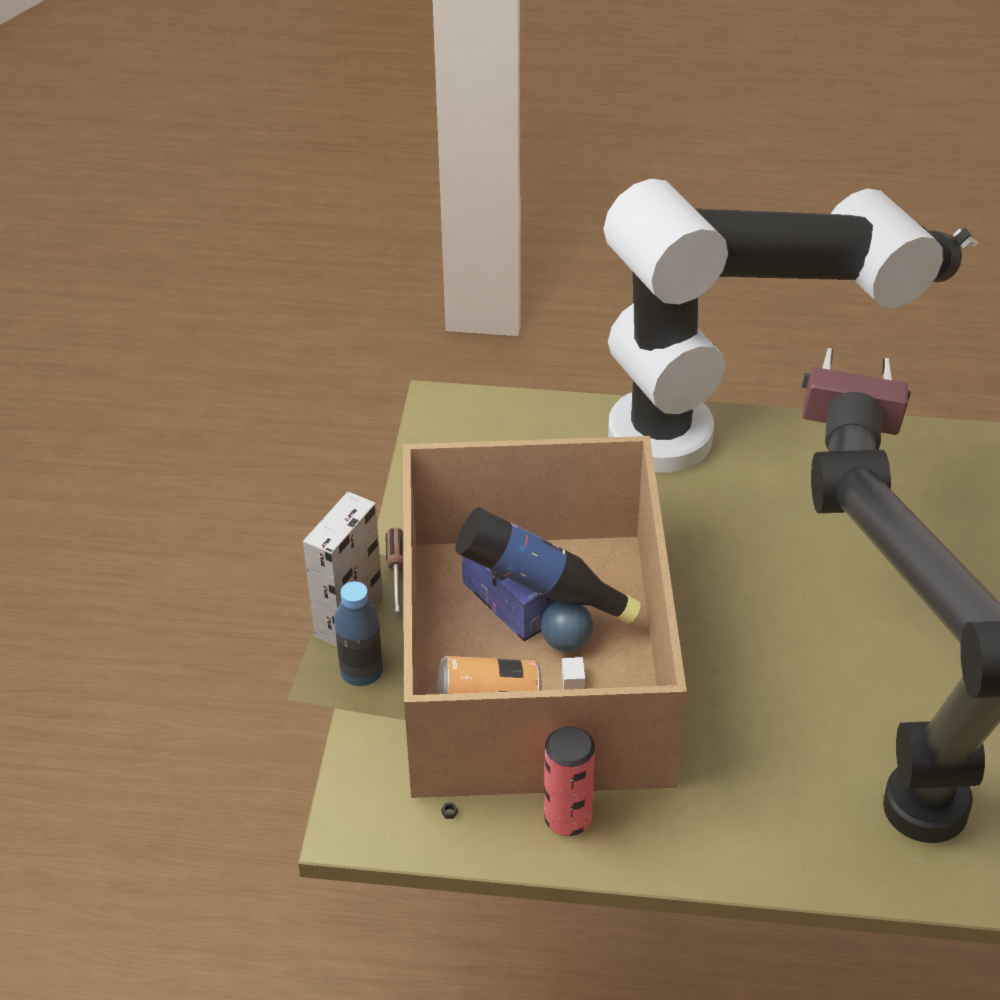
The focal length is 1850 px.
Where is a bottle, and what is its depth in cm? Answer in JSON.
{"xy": [538, 565], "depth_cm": 213.6}
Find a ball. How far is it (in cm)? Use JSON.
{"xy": [567, 626], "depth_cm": 218.0}
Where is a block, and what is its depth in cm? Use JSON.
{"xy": [573, 673], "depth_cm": 217.1}
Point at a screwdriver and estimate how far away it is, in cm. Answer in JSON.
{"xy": [395, 558], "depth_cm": 230.9}
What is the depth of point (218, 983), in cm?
274.8
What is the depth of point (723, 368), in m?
2.37
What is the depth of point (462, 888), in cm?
201.4
